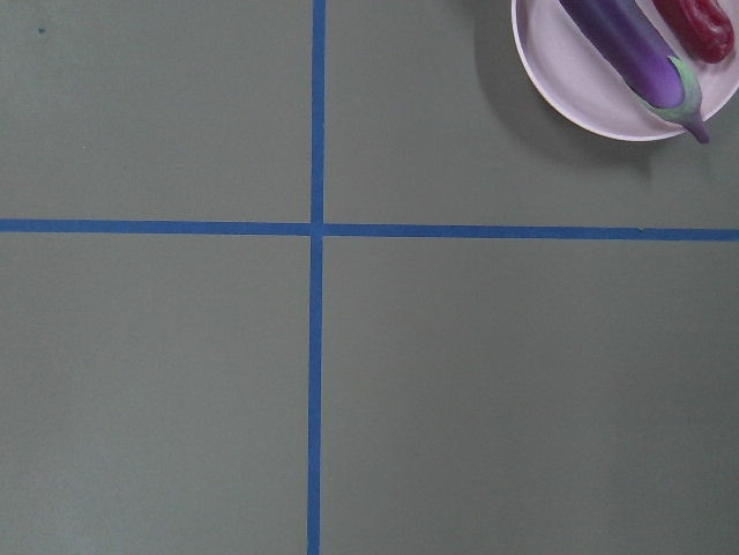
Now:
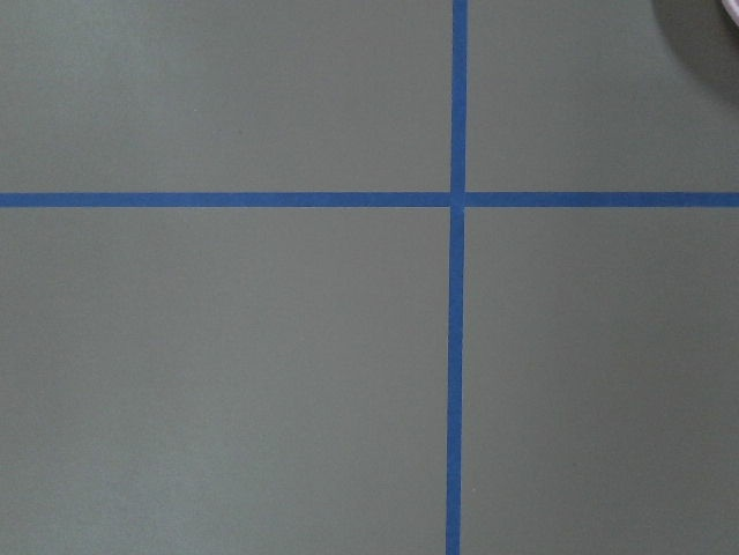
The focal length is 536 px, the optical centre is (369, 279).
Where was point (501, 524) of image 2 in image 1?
[355, 507]
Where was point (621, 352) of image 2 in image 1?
[453, 358]
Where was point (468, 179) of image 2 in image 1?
[325, 213]
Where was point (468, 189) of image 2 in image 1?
[325, 221]
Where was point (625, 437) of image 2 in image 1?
[457, 429]
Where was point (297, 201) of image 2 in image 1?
[176, 229]
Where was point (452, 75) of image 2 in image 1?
[311, 124]
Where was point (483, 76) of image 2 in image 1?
[337, 126]
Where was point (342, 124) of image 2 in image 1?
[216, 162]
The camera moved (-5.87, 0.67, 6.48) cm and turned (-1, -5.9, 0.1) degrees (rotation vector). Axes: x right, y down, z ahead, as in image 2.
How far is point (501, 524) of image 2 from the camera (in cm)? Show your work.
Match in image 1: (355, 507)
Lens distortion: small
With the camera's turn undone = (355, 507) rotated by (1, 5.9, -0.1) degrees = (411, 497)
Parallax in x = 411 - 501 = -90 px
Pixels from centre = 411 - 369 = 42 px
Depth = (focal length * move right - pixels from centre * move ahead) / parallax = (536 * (-5.87) - 42 * 6.48) / (-90) = (-3146.32 - 272.16) / (-90) = -3418.48 / (-90) = 38.0 cm
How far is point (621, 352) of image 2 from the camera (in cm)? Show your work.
Match in image 1: (453, 358)
Lens distortion: small
With the camera's turn undone = (453, 358) rotated by (1, 5.9, -0.1) degrees = (511, 350)
Parallax in x = 511 - 621 = -110 px
Pixels from centre = 511 - 369 = 142 px
Depth = (focal length * move right - pixels from centre * move ahead) / parallax = (536 * (-5.87) - 142 * 6.48) / (-110) = (-3146.32 - 920.16) / (-110) = -4066.48 / (-110) = 37.0 cm
